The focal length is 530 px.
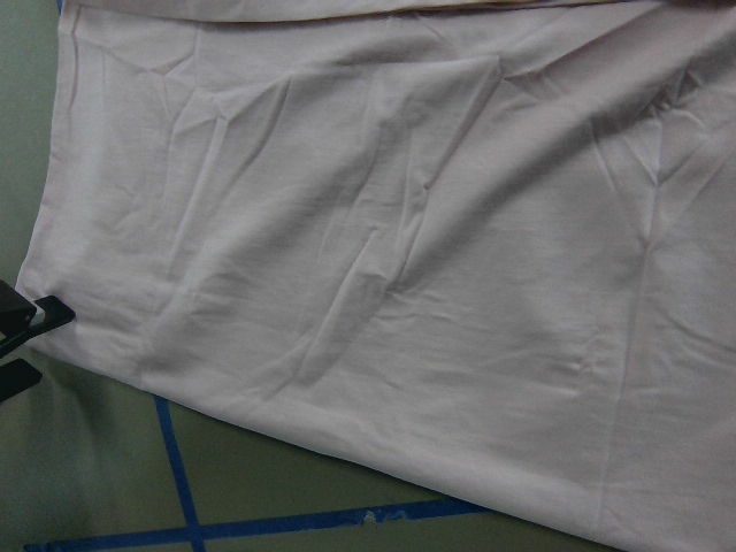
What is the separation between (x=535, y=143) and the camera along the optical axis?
0.270 m

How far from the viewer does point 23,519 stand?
389 mm

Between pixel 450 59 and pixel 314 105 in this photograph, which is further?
pixel 314 105

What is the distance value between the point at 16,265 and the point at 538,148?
357mm

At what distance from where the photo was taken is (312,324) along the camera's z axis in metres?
0.312

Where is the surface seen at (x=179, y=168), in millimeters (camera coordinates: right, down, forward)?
(-117, -65, 328)

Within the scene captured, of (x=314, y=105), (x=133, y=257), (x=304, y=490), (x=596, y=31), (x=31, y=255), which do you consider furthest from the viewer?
(x=31, y=255)

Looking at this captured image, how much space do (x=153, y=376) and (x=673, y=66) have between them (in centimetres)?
34.2

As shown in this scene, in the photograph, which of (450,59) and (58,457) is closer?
(450,59)

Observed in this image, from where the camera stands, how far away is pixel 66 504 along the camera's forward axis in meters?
0.376

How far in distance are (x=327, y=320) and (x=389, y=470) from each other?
0.305 feet

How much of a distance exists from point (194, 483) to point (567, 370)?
0.241 metres

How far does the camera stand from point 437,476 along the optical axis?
0.295m

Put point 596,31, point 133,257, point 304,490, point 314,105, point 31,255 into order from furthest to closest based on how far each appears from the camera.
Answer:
1. point 31,255
2. point 133,257
3. point 304,490
4. point 314,105
5. point 596,31

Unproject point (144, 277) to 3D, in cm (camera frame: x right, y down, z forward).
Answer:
(-14.5, 0.2, 34.2)

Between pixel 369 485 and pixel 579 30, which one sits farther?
pixel 369 485

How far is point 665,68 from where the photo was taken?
251mm

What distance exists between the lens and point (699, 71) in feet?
0.810

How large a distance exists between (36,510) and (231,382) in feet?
0.648

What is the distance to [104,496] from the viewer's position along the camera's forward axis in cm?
36.6

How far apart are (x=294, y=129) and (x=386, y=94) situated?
0.056 metres

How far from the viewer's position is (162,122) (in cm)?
33.0

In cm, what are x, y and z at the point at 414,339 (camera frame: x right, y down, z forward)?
(2.5, 3.6, 29.5)
